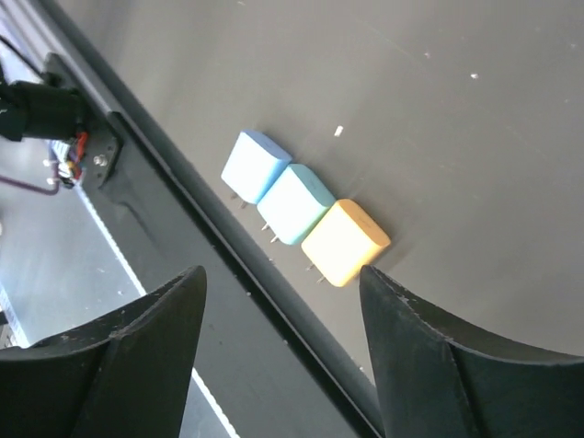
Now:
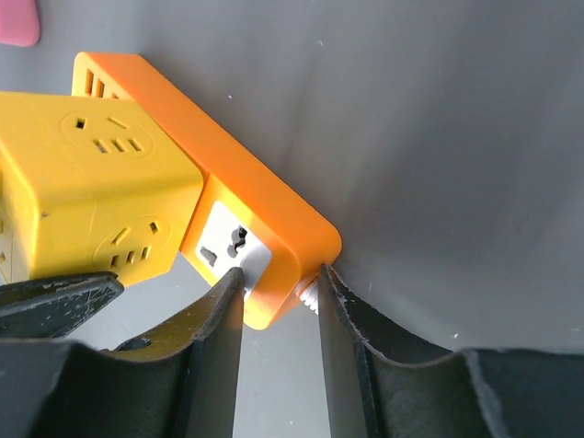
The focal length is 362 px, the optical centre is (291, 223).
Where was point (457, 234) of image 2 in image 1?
out of view
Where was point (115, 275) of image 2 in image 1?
moved
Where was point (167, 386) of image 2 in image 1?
on the gripper
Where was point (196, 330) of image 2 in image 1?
on the gripper
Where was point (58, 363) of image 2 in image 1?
on the gripper
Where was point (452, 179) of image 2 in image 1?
out of view
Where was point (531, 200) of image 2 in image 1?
out of view
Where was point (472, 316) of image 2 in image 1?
out of view
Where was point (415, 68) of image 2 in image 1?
out of view
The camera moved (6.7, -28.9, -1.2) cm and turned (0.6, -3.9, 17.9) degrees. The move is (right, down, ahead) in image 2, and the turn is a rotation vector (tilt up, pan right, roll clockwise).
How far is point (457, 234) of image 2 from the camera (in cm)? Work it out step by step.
Same point in image 1: out of view, so can't triangulate
Depth by eye: about 12.6 cm
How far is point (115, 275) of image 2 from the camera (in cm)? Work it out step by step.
Same point in image 1: it moved, so can't triangulate
Depth by eye: about 13.4 cm
